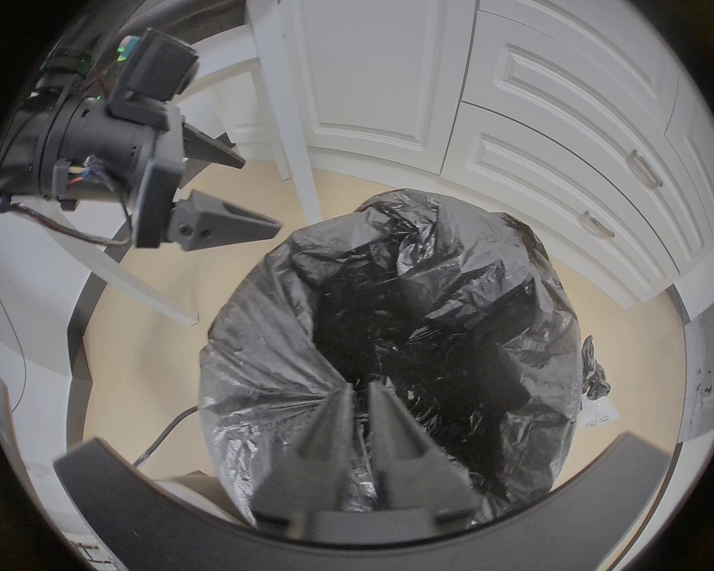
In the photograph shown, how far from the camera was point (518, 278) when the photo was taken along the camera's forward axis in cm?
10.4

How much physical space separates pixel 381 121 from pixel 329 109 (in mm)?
138

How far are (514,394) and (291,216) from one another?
0.54 m

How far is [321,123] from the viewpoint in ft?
1.35

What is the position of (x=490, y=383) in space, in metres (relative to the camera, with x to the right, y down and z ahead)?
(0.096, 0.070, 0.112)

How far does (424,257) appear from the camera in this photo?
0.392 feet

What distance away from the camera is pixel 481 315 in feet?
0.40

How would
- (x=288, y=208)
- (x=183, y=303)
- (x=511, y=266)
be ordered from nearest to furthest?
1. (x=511, y=266)
2. (x=183, y=303)
3. (x=288, y=208)

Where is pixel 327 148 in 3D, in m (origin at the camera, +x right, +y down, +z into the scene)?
(-0.082, -0.390, 0.474)

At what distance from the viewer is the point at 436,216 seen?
0.12 metres

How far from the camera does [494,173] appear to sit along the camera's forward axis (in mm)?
328

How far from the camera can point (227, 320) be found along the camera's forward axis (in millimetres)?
98

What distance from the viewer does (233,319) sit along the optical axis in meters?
0.10

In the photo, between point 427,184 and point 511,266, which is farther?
point 427,184

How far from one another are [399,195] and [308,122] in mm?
510

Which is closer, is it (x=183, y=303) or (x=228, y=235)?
(x=228, y=235)

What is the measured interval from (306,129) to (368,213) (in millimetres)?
527

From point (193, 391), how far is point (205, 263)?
31.0 cm

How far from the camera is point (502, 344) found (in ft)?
0.36

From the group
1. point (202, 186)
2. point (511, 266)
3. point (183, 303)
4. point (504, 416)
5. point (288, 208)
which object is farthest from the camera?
point (202, 186)

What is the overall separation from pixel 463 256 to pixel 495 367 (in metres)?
0.08

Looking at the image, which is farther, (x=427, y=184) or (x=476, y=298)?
(x=427, y=184)

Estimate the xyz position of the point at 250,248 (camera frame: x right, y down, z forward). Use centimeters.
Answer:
(-26.1, -9.1, 43.3)
